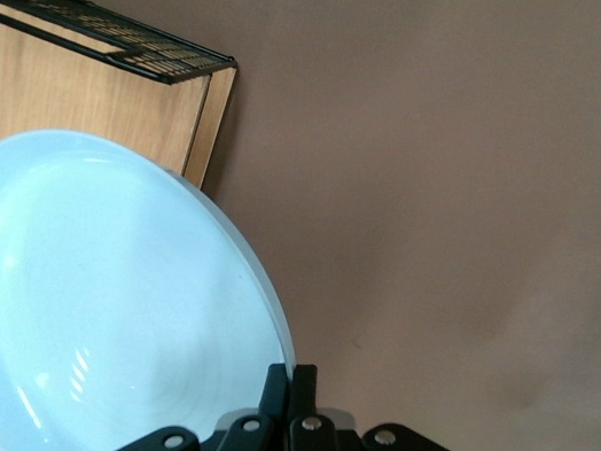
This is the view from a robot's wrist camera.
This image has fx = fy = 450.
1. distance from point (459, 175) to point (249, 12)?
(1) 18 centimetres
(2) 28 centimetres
(2)
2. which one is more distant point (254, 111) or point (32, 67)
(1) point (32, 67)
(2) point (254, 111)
(2)
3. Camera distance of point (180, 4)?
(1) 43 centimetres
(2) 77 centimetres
(1)
